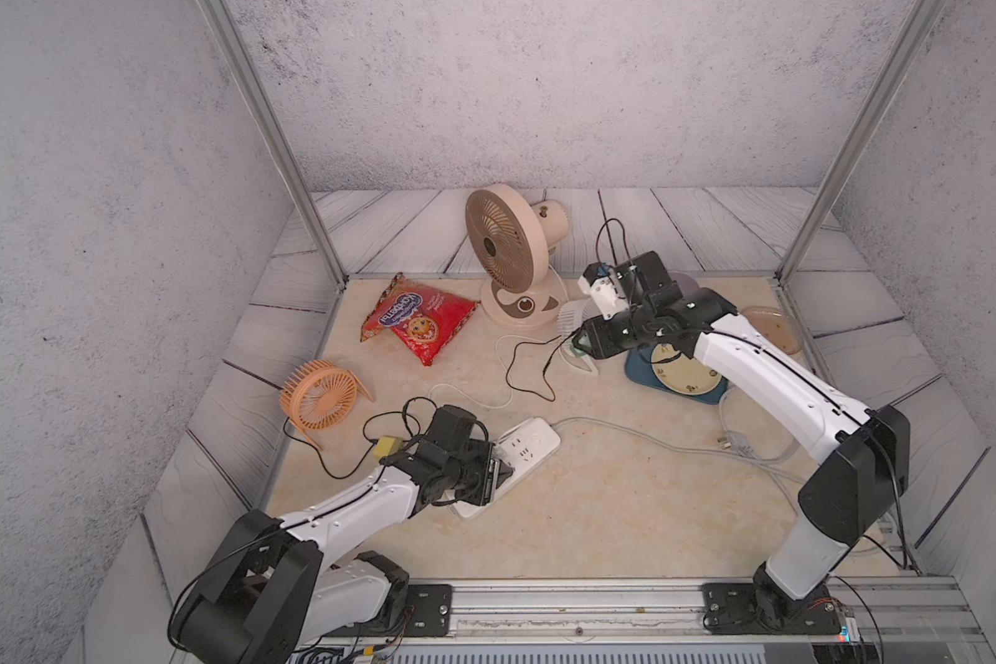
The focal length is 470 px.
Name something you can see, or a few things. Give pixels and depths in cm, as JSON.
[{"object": "beige desk fan", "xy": [513, 238], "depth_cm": 92.6}, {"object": "small orange fan", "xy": [317, 395], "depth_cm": 89.5}, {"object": "red candy bag", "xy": [426, 318], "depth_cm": 106.3}]
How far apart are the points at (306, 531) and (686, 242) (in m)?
1.035
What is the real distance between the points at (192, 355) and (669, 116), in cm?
95.6
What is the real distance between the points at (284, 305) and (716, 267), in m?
1.065
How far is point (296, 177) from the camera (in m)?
1.025
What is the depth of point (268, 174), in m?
0.969
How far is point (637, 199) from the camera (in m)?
1.097
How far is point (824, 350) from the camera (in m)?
1.116
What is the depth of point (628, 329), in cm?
68.5
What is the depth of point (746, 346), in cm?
53.2
